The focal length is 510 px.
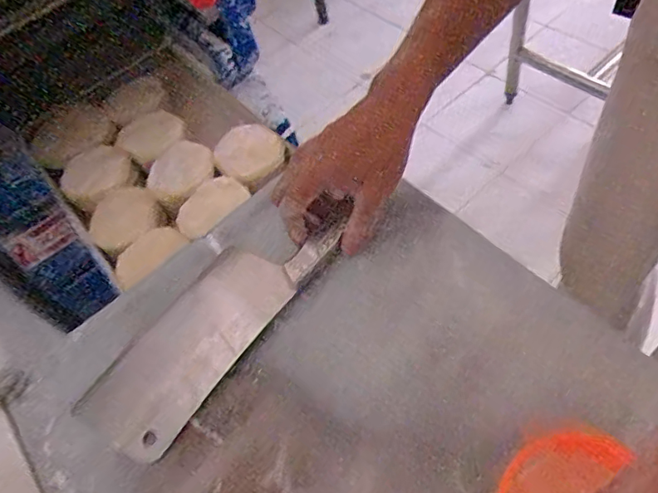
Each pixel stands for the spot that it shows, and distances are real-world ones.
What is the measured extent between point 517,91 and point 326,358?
4.151 feet

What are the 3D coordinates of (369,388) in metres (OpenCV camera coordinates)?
(0.033, 0.114, 0.414)

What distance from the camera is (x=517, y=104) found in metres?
1.433

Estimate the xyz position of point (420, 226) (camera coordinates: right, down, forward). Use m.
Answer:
(0.080, -0.017, 0.440)

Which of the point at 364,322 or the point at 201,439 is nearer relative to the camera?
the point at 201,439

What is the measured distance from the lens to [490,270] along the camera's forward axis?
43.9cm

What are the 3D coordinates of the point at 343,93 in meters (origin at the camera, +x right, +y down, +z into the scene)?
(0.023, -0.237, 0.782)

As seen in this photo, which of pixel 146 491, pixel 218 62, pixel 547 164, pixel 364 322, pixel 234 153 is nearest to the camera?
pixel 146 491

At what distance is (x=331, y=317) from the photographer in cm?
42.6

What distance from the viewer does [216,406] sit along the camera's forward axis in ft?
1.304

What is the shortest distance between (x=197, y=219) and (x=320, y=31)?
349 millimetres

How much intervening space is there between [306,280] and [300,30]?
411 mm

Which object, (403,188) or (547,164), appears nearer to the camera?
(403,188)

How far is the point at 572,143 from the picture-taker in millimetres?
1419

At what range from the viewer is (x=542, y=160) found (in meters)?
1.432

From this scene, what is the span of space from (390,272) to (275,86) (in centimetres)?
37.1

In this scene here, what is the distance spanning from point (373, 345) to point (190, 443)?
0.521 feet

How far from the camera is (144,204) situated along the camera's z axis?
1.821 feet

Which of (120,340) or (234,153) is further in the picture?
(234,153)

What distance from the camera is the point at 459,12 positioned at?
412mm

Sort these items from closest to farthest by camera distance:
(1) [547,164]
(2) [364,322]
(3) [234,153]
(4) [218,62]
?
(2) [364,322] < (3) [234,153] < (4) [218,62] < (1) [547,164]

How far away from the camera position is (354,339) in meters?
0.425

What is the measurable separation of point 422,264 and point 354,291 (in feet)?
0.210
